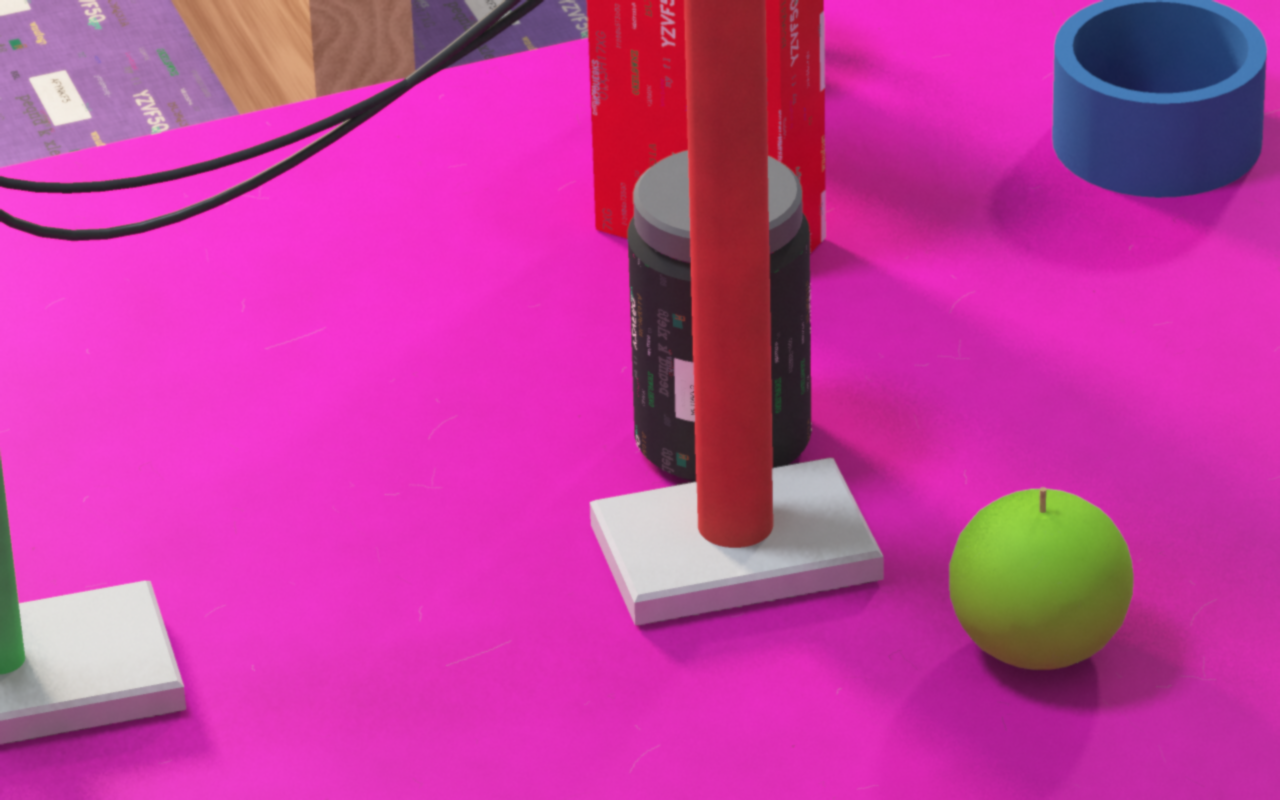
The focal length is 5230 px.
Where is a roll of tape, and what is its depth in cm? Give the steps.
Position in the image: (1159, 96)
Endpoints: (1053, 99), (1264, 99)
Size in the image = 1264 − 1053 = 211 px
Physical size ≈ 9.1 cm
Depth = focal length × physical size / size in the image = 5230 × 9.1 / 211 = 225.6 cm
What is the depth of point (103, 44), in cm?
367.1
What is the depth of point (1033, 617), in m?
1.95
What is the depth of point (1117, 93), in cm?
223.6
